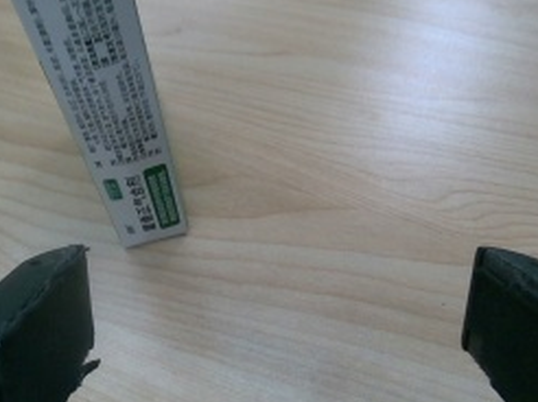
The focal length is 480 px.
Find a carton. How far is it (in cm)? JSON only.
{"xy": [106, 103], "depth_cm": 13.6}
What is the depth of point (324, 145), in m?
0.23
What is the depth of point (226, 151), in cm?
22.5
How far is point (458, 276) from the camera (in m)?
0.19
